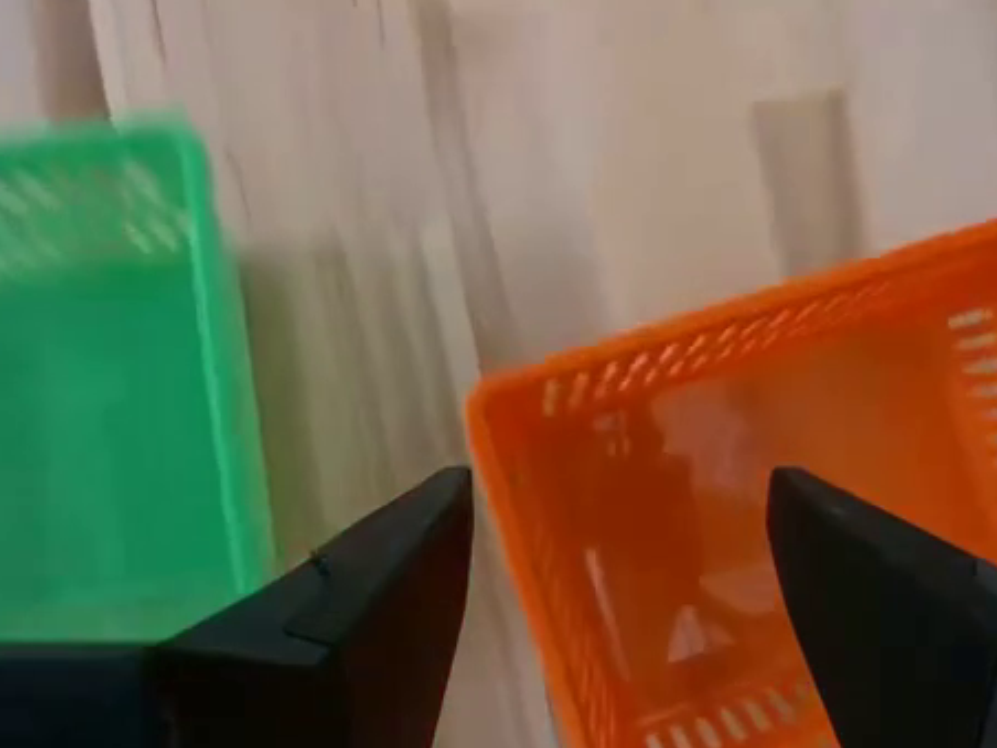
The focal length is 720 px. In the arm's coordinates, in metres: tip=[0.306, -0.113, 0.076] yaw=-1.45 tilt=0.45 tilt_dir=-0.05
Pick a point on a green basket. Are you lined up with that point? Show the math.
Green basket: at (47, 374)
Where the gripper would land: (572, 473)
Offset right in the picture ≈ -0.153 m
Offset up in the picture ≈ 0.030 m
Picture right, in the arm's axes = (cos(yaw), sin(yaw)) = (cos(-1.45), sin(-1.45)) = (0.121, -0.993)
Picture up, in the arm's axes = (-sin(yaw), cos(yaw)) = (0.993, 0.121)
Move = offset right · picture right + offset up · picture up = -0.153 · (0.121, -0.993) + 0.030 · (0.993, 0.121) = (0.011, 0.156) m
New position = tip + move = (0.306, -0.113) + (0.011, 0.156) = (0.317, 0.043) m
Distance to move = √(0.011² + 0.156²) = 0.156 m
Lined up (within 0.02 m)? 0.156 ≥ 0.02, so no
